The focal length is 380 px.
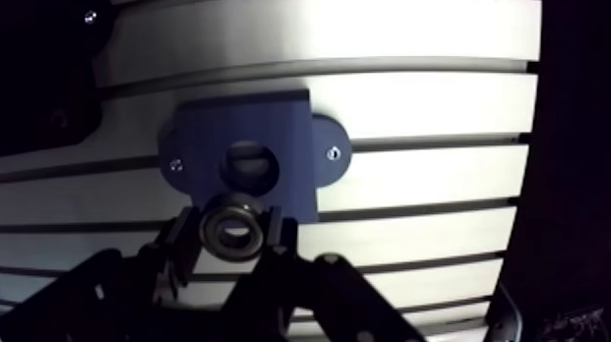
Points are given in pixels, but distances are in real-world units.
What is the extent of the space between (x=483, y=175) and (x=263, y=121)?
0.153 metres

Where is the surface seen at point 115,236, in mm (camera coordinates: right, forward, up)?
(-145, 259, -49)

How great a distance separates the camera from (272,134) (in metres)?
0.200

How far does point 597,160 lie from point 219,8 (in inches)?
68.17

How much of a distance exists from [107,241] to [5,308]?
0.218 m

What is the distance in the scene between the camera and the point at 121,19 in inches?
7.58

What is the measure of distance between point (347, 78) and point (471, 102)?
8.0cm

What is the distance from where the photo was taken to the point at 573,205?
1387mm

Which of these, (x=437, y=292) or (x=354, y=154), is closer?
(x=354, y=154)

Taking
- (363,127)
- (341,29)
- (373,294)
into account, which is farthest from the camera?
(363,127)

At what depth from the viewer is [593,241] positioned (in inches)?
58.43

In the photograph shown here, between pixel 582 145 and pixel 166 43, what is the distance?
163.6 cm

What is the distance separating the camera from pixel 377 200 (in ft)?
0.809

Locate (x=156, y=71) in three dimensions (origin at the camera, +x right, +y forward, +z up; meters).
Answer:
(-0.088, 0.208, 0.060)

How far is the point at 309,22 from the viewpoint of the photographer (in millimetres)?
198

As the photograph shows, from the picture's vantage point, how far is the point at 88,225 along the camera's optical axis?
0.261 meters

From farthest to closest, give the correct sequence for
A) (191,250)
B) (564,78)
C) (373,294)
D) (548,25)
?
(564,78), (548,25), (191,250), (373,294)

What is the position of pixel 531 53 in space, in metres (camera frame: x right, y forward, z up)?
(0.144, 0.200, 0.076)

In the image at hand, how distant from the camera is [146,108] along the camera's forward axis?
218 mm

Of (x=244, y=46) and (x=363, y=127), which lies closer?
(x=244, y=46)

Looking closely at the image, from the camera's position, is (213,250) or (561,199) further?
(561,199)

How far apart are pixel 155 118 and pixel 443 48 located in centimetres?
17.9

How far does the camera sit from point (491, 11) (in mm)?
191
